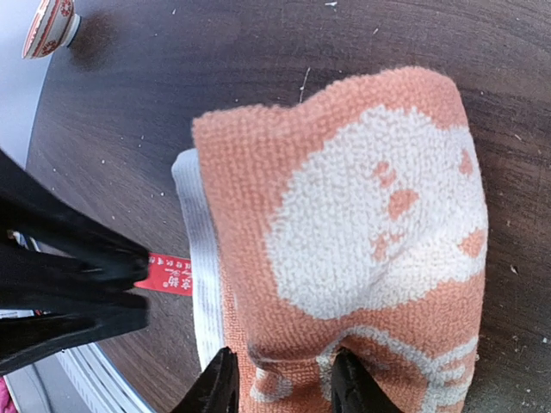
the orange towel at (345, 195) relative to gripper	1.0 centimetres right, 6.7 centimetres up and 1.4 centimetres back
the bowl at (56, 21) relative to gripper	27.7 centimetres left, 19.9 centimetres up and 24.2 centimetres forward
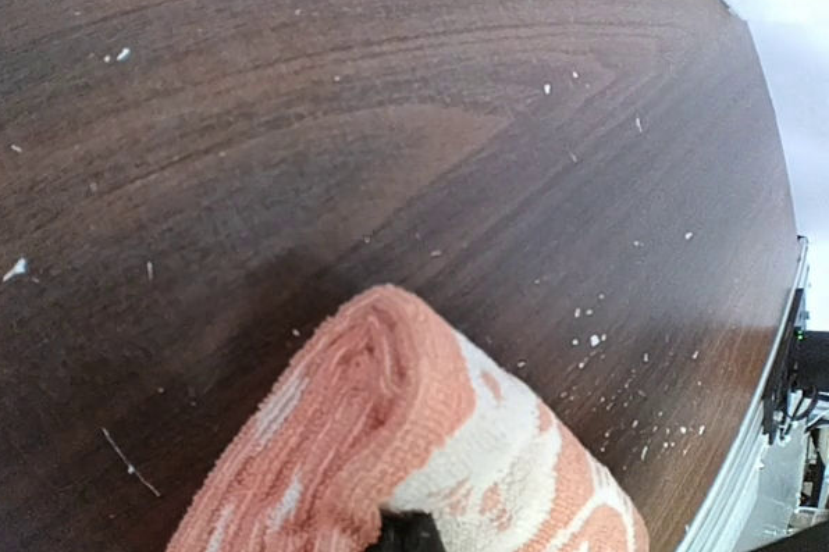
the orange towel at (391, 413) relative to gripper	0.2 centimetres left, 3.5 centimetres up and 0.1 centimetres back
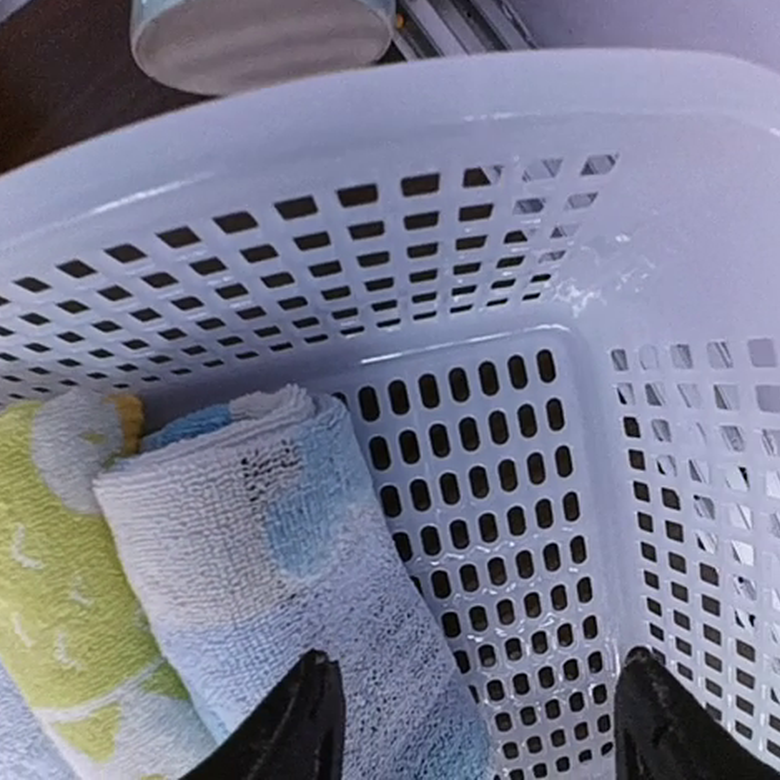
the basket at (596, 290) relative to gripper	3.7 centimetres right, 4.3 centimetres up and 10.5 centimetres forward
